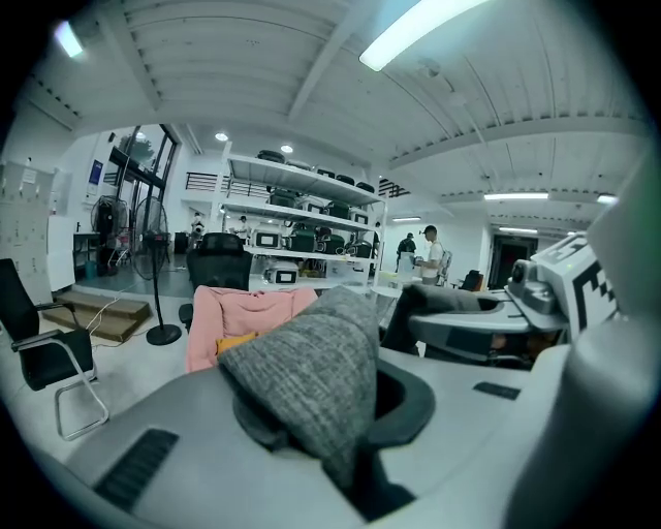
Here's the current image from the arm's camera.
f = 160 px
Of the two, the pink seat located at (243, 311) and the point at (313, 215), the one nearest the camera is the pink seat located at (243, 311).
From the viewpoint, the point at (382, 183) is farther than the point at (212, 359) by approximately 439 centimeters.
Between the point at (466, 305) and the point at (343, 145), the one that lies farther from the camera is the point at (343, 145).
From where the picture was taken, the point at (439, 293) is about 13 centimeters away.
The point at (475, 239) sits 355 centimeters from the camera.
